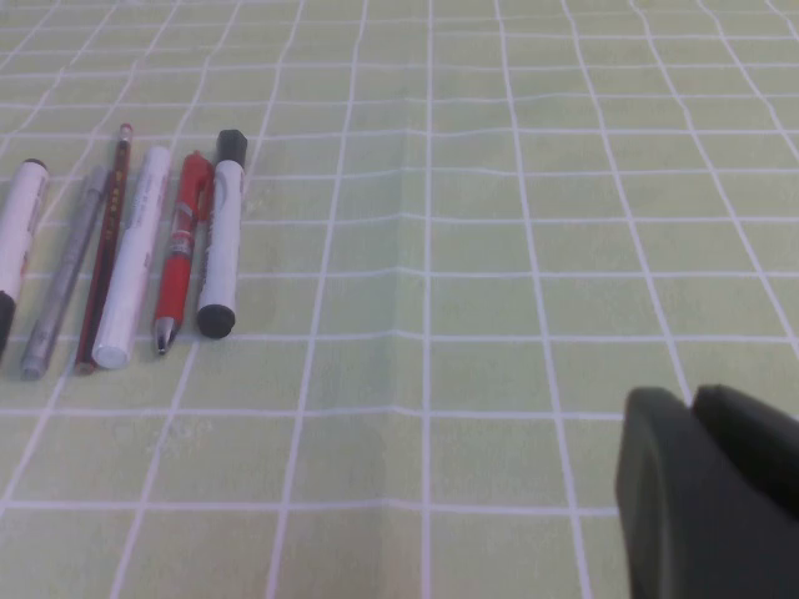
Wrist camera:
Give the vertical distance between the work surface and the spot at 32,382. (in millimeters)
Roughly 0 mm.
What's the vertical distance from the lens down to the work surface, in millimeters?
Roughly 219 mm.
